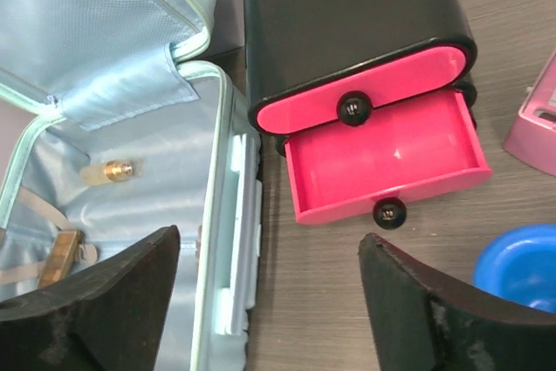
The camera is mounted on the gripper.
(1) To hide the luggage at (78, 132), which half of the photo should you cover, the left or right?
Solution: Left
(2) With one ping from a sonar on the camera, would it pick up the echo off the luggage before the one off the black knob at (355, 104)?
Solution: No
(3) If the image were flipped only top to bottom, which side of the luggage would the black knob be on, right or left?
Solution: Right
